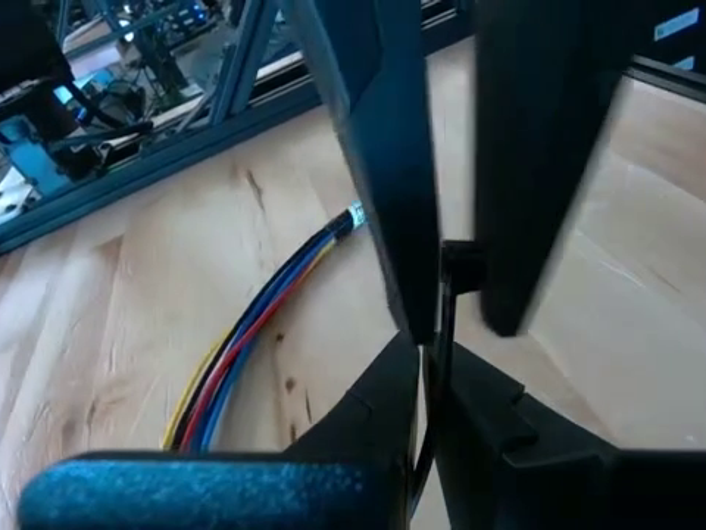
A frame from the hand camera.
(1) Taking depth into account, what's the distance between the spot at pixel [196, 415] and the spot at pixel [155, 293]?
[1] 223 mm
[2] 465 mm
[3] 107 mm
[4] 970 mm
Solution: 3
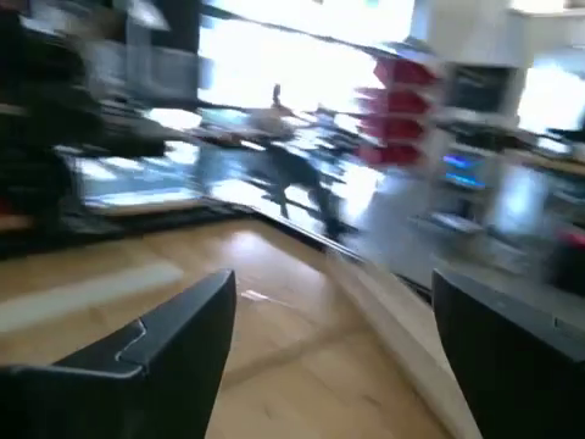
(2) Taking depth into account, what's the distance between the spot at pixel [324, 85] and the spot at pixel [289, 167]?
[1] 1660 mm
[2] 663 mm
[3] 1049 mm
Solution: 3
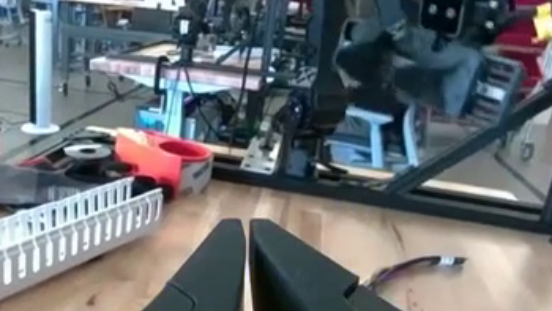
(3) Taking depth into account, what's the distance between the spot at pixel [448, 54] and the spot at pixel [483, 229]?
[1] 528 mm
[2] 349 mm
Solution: 2
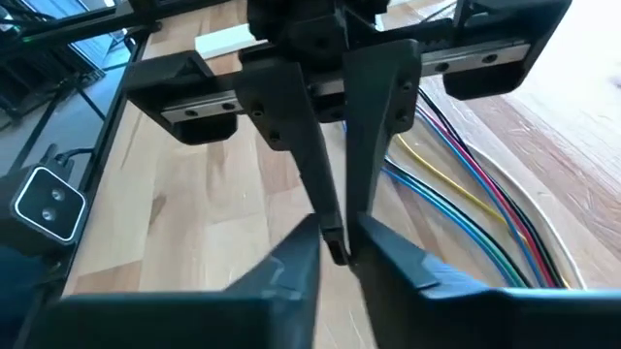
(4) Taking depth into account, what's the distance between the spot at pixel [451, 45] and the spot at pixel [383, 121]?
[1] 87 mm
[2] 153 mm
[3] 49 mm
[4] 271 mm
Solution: 3
